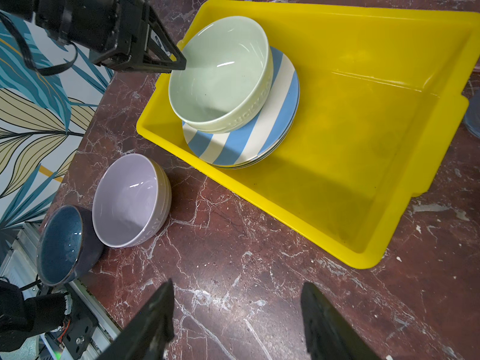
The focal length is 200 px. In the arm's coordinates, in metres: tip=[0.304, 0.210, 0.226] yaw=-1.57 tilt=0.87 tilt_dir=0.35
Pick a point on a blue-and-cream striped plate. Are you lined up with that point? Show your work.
Blue-and-cream striped plate: at (235, 149)
Going straight down, the gripper lands at: (291, 264)
Error right in the image ≈ -0.064 m
Error up in the image ≈ 0.155 m
Image right, in the arm's axes = (cos(yaw), sin(yaw)) = (cos(-1.57), sin(-1.57)) = (0.001, -1.000)
Image up, in the arm's axes = (-sin(yaw), cos(yaw)) = (1.000, 0.001)
Move = error right * image right + error up * image up = -0.064 * (0.001, -1.000) + 0.155 * (1.000, 0.001) = (0.155, 0.064) m
Target = tip + move = (0.304, 0.210) + (0.155, 0.064) = (0.459, 0.274) m
Length of the move = sqrt(0.155^2 + 0.064^2) = 0.168 m
Lined up (within 0.02 m)? 0.168 >= 0.02, so no
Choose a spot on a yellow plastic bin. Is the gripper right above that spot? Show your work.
Yellow plastic bin: at (383, 64)
Going straight down, the gripper lands at: (291, 264)
Error right in the image ≈ 0.144 m
Error up in the image ≈ 0.230 m
Image right, in the arm's axes = (cos(yaw), sin(yaw)) = (cos(-1.57), sin(-1.57)) = (0.001, -1.000)
Image up, in the arm's axes = (-sin(yaw), cos(yaw)) = (1.000, 0.001)
Move = error right * image right + error up * image up = 0.144 * (0.001, -1.000) + 0.230 * (1.000, 0.001) = (0.230, -0.144) m
Target = tip + move = (0.304, 0.210) + (0.230, -0.144) = (0.534, 0.066) m
Length of the move = sqrt(0.230^2 + (-0.144)^2) = 0.271 m
Lined up (within 0.02 m)? 0.271 >= 0.02, so no
